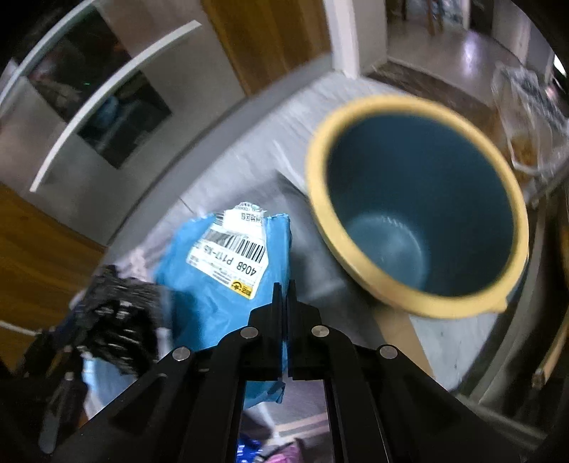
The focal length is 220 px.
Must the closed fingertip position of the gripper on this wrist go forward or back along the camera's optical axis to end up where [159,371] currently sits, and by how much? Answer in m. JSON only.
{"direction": "back", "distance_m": 0.077}

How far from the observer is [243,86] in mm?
504

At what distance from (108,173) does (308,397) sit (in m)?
0.565

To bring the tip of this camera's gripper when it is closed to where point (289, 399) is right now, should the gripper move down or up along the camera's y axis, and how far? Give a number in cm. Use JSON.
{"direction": "down", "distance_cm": 11.0}

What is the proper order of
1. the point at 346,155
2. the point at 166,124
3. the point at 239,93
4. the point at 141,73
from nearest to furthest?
1. the point at 346,155
2. the point at 141,73
3. the point at 166,124
4. the point at 239,93

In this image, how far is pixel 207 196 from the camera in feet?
1.874

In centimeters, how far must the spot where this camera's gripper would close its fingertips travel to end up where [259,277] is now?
2.6

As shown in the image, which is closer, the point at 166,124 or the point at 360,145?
the point at 360,145

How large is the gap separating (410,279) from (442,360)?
0.189 meters

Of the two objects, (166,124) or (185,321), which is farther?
(166,124)

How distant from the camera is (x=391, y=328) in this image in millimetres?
346

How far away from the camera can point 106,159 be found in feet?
1.147

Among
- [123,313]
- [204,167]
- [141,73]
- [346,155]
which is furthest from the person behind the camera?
[204,167]

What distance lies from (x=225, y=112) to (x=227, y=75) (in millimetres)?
110

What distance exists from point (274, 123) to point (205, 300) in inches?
24.41

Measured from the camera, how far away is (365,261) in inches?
5.73

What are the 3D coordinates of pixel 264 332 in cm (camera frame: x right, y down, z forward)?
(-0.8, 3.8, 8.1)

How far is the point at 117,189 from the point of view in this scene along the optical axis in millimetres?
419

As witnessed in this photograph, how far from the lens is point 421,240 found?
373 mm

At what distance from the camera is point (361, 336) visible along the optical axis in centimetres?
16.6

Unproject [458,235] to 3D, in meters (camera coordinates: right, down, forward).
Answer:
(0.268, 0.001, 0.260)

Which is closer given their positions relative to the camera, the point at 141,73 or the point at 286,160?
the point at 141,73

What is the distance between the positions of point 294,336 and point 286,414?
14.4 centimetres

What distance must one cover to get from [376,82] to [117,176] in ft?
2.894

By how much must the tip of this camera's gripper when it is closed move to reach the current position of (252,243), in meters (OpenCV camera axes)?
(-0.024, -0.031, 0.030)

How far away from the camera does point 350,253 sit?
15.0cm

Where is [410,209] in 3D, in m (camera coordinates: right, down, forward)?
(0.238, -0.048, 0.364)
